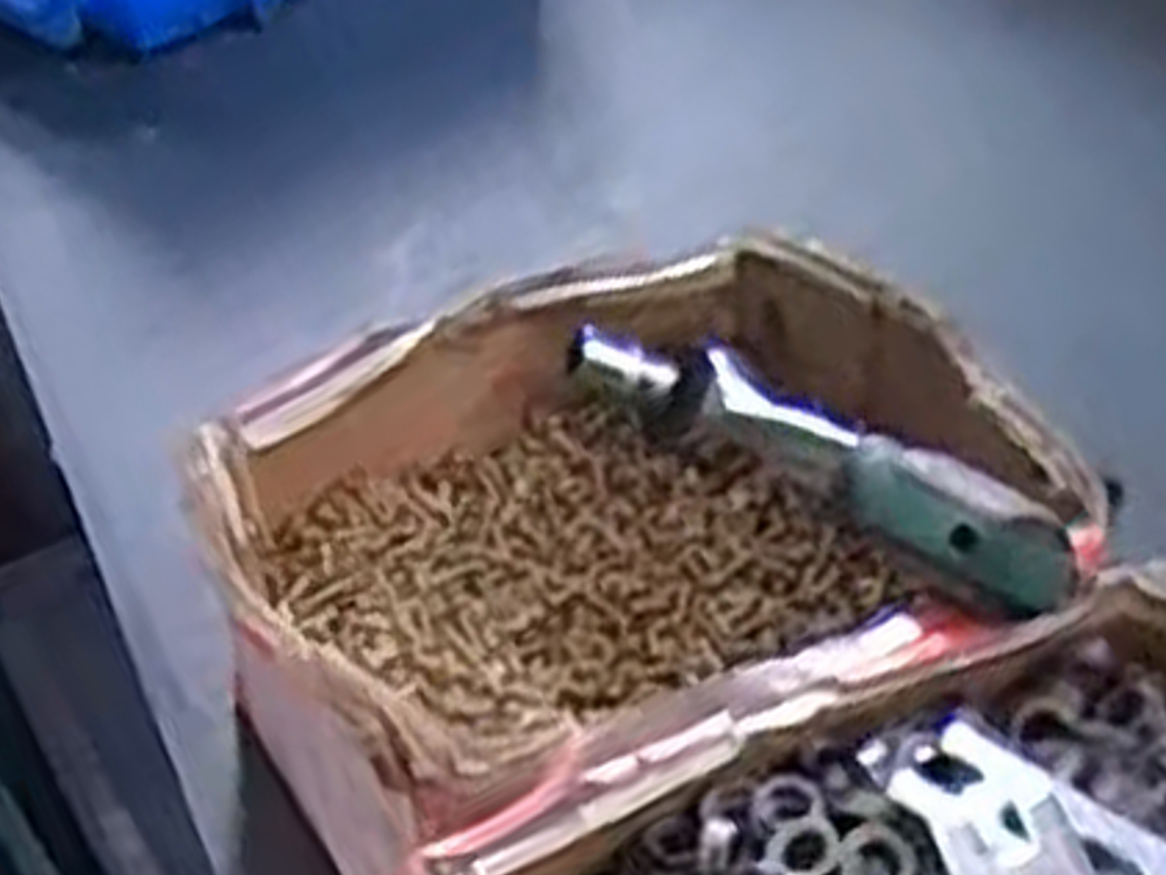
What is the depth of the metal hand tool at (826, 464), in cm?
44.1
